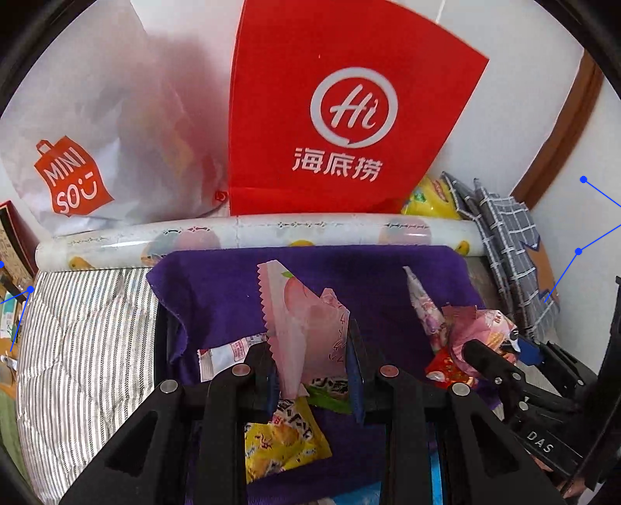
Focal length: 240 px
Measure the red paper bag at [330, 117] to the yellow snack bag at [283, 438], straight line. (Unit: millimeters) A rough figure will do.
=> 253
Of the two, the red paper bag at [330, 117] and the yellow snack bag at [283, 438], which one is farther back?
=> red paper bag
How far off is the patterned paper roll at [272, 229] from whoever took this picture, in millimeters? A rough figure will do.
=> 220
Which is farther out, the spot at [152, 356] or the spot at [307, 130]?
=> spot at [307, 130]
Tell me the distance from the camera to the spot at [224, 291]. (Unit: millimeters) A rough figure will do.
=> 209
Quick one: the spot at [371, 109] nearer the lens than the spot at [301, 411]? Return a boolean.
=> False
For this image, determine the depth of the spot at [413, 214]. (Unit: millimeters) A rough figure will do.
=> 314
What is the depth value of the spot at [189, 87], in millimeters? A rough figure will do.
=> 202
